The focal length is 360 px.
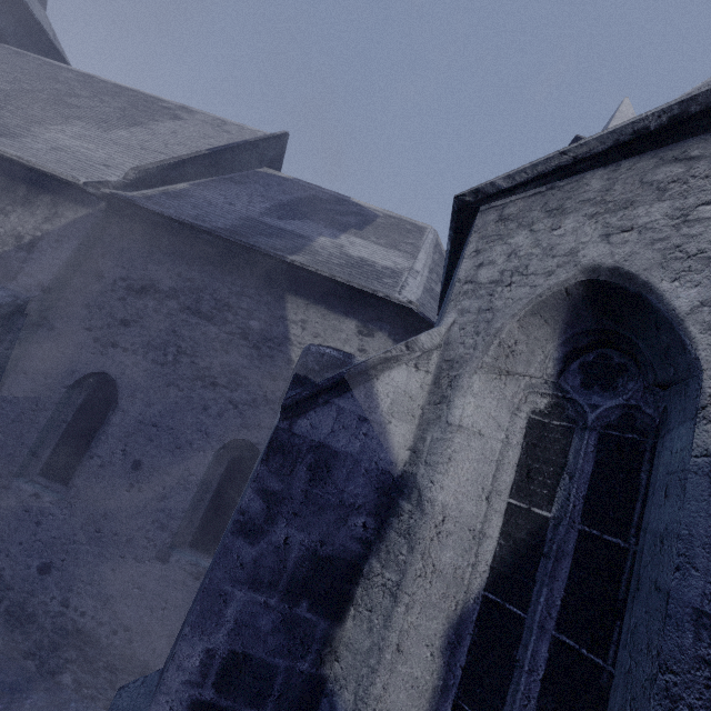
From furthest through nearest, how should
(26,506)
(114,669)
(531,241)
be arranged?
1. (26,506)
2. (114,669)
3. (531,241)

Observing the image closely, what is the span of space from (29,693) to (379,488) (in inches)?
243

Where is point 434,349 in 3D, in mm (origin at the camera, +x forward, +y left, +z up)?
(3246, -725, 56)

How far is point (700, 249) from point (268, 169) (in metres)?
12.1

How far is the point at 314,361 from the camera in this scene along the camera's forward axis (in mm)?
3139

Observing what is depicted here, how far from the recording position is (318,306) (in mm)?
6652

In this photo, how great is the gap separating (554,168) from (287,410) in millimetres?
3115

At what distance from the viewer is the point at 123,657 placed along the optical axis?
5254mm

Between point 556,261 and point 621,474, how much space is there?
5.19ft

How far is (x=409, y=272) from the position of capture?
7598 mm

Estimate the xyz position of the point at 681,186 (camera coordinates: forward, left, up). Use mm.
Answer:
(2350, -2155, 1120)

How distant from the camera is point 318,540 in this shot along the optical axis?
9.18 ft

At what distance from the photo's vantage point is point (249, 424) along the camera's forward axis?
6.10 metres

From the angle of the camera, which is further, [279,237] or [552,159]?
[279,237]

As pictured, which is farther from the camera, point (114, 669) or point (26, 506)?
point (26, 506)

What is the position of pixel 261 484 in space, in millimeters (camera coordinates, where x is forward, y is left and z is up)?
(2760, 729, -1005)

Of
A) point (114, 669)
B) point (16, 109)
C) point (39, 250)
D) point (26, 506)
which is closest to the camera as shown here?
point (114, 669)

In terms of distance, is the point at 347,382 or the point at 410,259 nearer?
the point at 347,382

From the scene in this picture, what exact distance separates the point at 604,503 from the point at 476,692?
1457mm

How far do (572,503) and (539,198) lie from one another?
2.55 metres

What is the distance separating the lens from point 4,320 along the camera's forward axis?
596 centimetres

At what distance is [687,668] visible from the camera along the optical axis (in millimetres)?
1451

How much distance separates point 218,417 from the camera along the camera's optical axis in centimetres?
613
